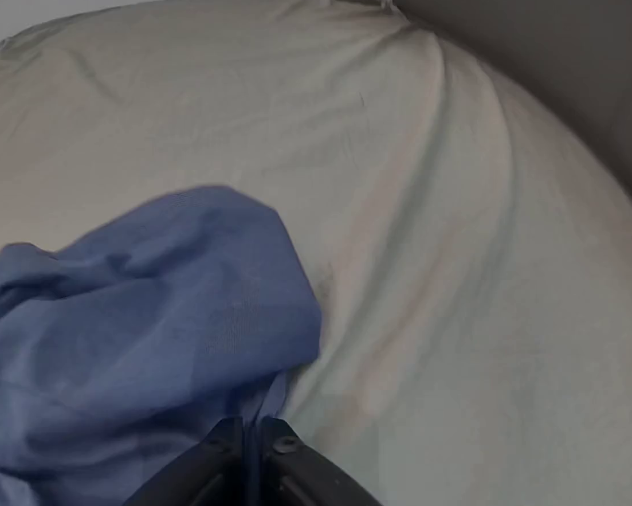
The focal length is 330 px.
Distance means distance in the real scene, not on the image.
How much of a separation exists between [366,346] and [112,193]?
17.6 centimetres

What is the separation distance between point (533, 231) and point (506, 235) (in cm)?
3.9

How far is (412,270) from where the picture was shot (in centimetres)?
17.8

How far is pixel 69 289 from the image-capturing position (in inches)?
4.78

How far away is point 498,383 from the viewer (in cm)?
14.8

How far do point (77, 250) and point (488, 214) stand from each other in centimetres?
26.8

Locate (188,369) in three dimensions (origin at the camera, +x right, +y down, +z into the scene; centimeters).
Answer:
(-4.6, 4.3, 10.7)

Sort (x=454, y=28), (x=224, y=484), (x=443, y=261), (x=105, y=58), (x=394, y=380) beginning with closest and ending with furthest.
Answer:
1. (x=224, y=484)
2. (x=394, y=380)
3. (x=443, y=261)
4. (x=105, y=58)
5. (x=454, y=28)

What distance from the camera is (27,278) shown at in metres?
0.113

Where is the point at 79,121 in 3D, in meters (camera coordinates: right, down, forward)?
(-0.206, -0.127, 0.227)

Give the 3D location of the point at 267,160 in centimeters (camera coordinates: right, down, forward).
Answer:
(-3.2, -6.4, 21.7)

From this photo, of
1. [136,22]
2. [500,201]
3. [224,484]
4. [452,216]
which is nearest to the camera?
[224,484]

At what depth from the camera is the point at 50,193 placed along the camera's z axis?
0.170 metres

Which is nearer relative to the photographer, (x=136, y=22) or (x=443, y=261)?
(x=443, y=261)

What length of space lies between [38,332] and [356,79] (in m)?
0.364

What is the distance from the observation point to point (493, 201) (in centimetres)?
23.7

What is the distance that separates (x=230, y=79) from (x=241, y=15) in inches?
13.29

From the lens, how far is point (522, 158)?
30.5 centimetres

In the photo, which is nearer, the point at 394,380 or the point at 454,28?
the point at 394,380

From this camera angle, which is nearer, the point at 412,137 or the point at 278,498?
the point at 278,498

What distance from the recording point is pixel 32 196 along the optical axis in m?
0.166

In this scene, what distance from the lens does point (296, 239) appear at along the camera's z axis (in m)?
0.177

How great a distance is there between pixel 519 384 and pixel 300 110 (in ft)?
0.845
